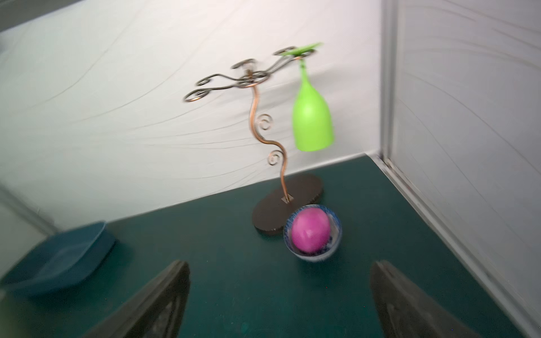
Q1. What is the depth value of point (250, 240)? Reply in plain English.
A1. Seen from the camera, point (250, 240) lies at a depth of 46.9 centimetres.

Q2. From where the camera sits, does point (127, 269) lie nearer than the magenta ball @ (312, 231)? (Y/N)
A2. N

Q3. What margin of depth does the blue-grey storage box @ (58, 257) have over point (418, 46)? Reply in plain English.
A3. The range offset of the blue-grey storage box @ (58, 257) beyond point (418, 46) is 20.7 centimetres.

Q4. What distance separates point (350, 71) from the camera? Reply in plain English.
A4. The estimated depth of point (350, 71) from the camera is 50.4 centimetres.

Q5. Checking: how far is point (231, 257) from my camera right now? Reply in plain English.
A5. Judging by eye, point (231, 257) is 44.4 centimetres from the camera.

